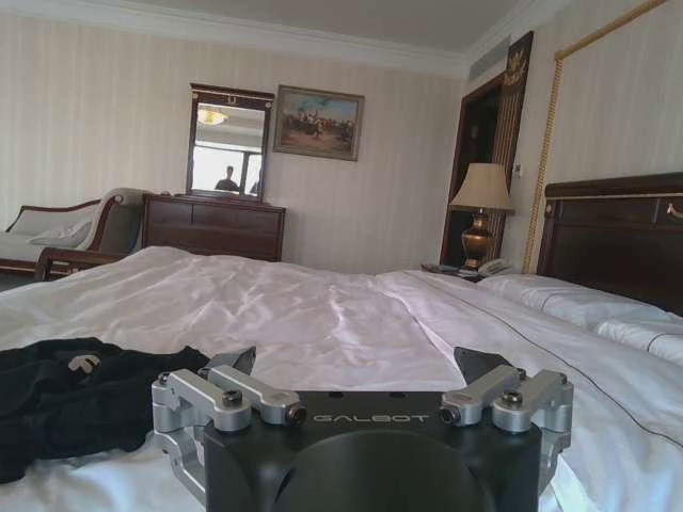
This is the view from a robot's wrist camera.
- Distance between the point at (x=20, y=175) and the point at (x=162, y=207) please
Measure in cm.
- 144.1 cm
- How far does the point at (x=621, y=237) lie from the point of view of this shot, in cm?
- 181.3 cm
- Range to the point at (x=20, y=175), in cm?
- 363.5 cm
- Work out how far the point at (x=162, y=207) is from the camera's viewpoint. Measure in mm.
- 3353 mm
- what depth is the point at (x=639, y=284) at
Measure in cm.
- 169.6 cm
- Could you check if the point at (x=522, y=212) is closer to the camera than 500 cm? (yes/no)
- yes
